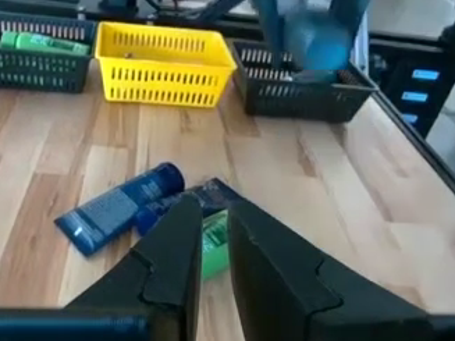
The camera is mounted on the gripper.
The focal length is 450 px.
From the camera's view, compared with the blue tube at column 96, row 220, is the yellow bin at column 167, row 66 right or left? Right.
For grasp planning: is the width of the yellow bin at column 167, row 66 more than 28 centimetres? No.
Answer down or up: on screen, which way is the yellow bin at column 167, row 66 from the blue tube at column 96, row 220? Up.
